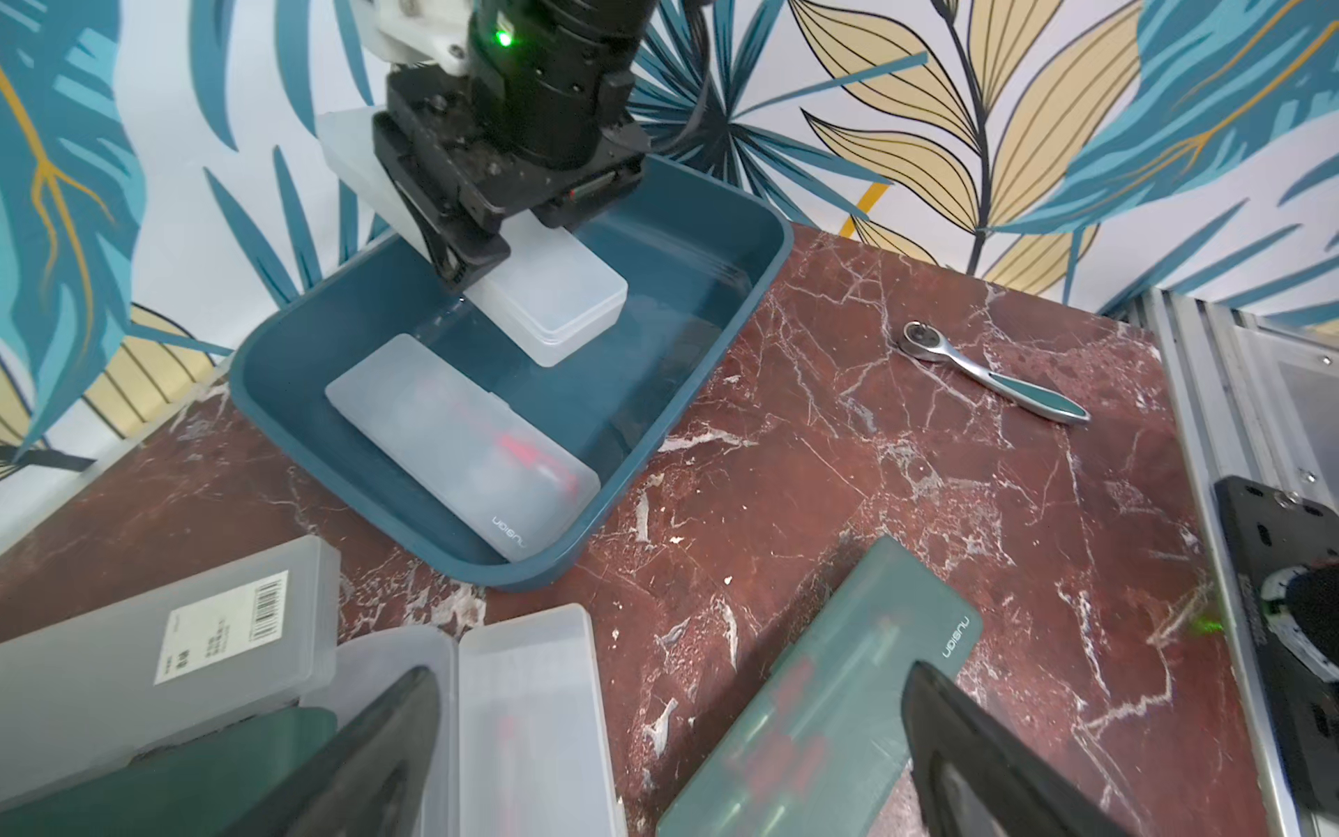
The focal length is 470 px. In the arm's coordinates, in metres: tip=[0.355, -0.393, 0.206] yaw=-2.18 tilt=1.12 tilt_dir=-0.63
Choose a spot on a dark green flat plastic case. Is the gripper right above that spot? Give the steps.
Dark green flat plastic case: pixel (818, 724)
Where the gripper would land: (650, 751)
Error right in the picture ≈ 0.084 m
Error up in the picture ≈ 0.010 m
Picture right, in the arm's axes = (cos(yaw), sin(yaw)) = (cos(-2.18), sin(-2.18)) = (-0.572, -0.820)
Picture up, in the arm's axes = (-sin(yaw), cos(yaw)) = (0.820, -0.572)
Move = error right × picture right + error up × picture up = 0.084 × (-0.572, -0.820) + 0.010 × (0.820, -0.572) = (-0.040, -0.075) m
Goal = tip + move = (0.355, -0.393) + (-0.040, -0.075) = (0.315, -0.468) m
Length of the move = √((-0.040)² + (-0.075)²) = 0.085 m
Lined up (within 0.02 m)? 0.085 ≥ 0.02, so no
